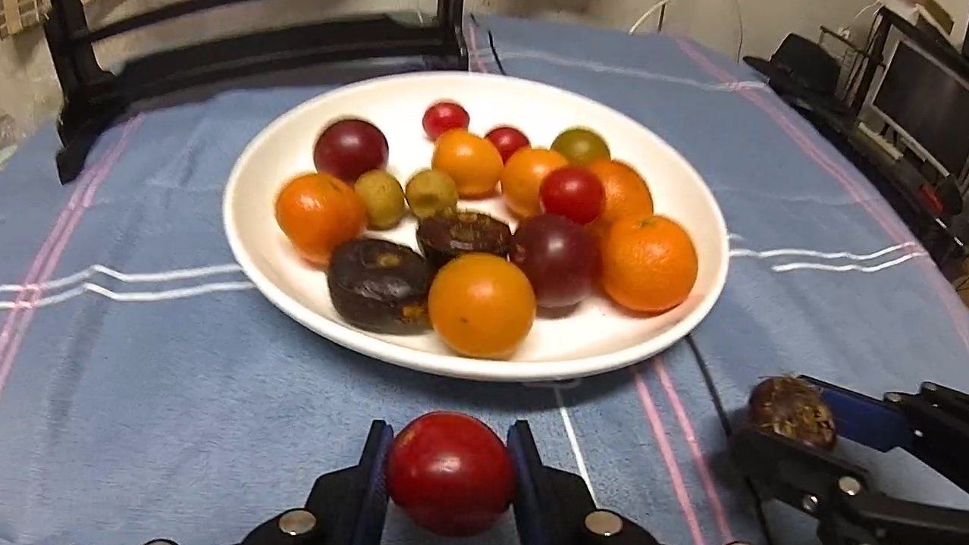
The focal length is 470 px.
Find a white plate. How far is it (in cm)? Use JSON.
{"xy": [600, 336], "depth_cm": 18.9}
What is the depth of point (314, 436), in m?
0.165
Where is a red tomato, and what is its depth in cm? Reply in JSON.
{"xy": [448, 466], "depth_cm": 9.9}
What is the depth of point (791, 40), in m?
0.796
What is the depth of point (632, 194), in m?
0.209
